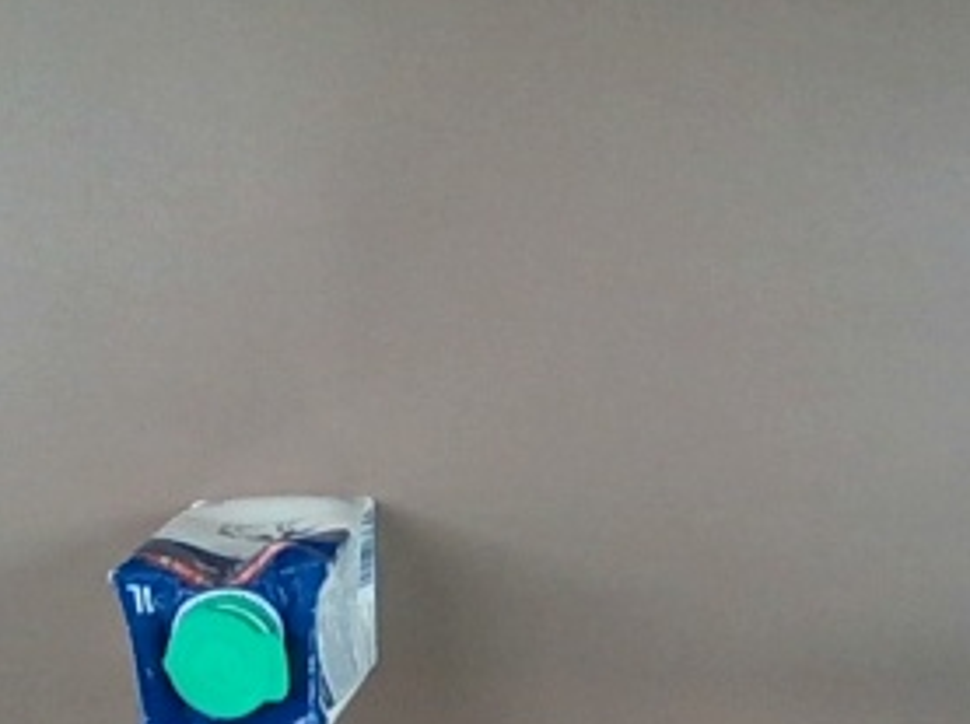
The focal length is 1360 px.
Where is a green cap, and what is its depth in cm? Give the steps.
Position in the image: (222, 659)
Endpoints: (227, 592), (227, 718)
Size in pixels = 718 - 592 = 126 px
Real size ≈ 3.4 cm
Depth = focal length × real size / size in pixels = 1360 × 3.4 / 126 = 36.7 cm
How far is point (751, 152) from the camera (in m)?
0.54
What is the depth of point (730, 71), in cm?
53.7
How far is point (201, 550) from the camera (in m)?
0.42
